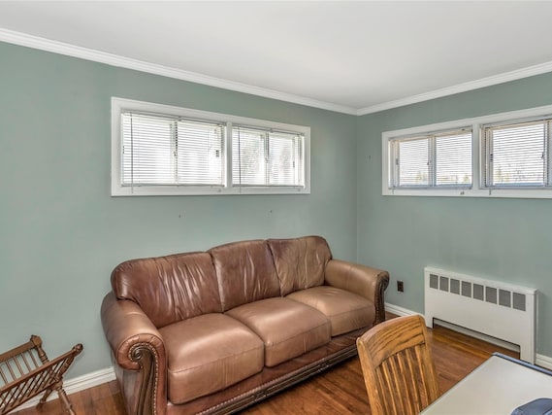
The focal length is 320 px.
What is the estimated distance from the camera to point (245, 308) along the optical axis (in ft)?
8.59

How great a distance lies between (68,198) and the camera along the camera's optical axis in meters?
2.30

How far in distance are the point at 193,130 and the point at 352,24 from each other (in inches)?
61.1

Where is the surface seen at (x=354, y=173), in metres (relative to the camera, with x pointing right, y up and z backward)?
(1.02, 0.44, -4.19)

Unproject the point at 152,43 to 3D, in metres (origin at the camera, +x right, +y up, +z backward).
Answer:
(-0.86, 1.15, -2.24)

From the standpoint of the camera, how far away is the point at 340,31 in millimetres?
2096

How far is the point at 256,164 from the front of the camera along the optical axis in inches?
129

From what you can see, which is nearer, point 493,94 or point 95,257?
point 95,257

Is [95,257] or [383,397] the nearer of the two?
[383,397]

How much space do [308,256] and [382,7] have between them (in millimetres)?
2257

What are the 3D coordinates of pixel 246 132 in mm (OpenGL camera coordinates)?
(-292, 744, -3195)

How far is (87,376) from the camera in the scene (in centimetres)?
237

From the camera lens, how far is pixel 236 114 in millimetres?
3098

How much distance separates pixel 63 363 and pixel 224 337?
3.30 ft

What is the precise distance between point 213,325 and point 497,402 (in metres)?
1.66

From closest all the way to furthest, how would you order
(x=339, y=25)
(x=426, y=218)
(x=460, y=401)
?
1. (x=460, y=401)
2. (x=339, y=25)
3. (x=426, y=218)

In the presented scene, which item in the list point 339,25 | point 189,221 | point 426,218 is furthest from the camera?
point 426,218

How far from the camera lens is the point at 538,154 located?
2.75 metres

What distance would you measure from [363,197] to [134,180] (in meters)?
2.76

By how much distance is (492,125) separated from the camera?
299 cm

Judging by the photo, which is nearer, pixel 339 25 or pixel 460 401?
pixel 460 401

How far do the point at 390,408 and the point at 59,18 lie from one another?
2.62 meters

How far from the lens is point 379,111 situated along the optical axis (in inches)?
154
